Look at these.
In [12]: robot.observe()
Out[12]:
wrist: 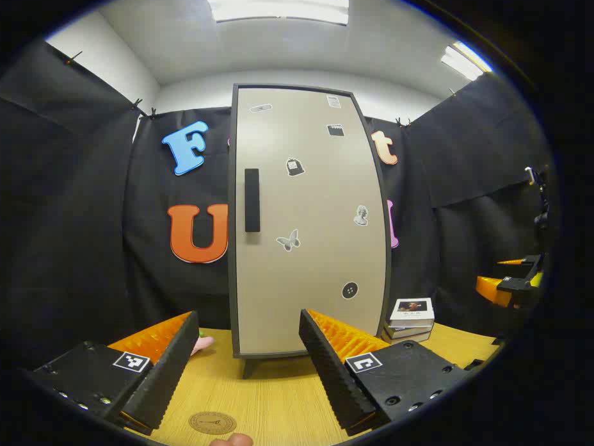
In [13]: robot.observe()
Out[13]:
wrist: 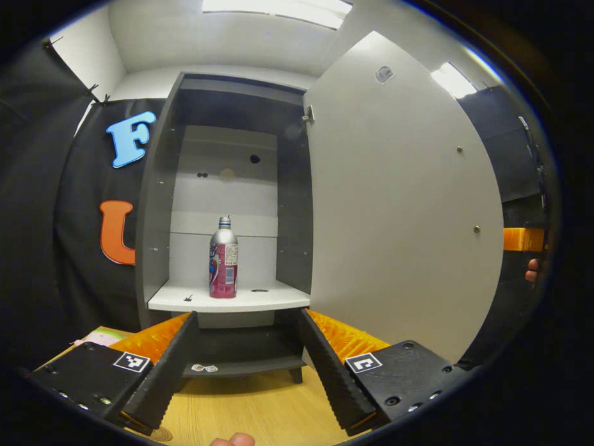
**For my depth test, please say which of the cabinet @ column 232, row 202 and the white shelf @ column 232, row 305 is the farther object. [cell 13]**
cabinet

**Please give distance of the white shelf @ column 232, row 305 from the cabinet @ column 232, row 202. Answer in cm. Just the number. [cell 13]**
35.4

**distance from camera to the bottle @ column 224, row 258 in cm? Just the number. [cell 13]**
38.6

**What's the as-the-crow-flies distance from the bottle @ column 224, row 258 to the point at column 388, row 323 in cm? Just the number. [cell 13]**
32.6

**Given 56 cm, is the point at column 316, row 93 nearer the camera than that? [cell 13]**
yes

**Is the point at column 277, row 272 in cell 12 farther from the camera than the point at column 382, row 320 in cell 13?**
yes

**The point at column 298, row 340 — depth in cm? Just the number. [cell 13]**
47.1

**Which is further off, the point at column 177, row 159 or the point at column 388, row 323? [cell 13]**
point at column 177, row 159

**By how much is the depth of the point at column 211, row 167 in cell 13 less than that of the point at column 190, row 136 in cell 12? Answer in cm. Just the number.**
31.1

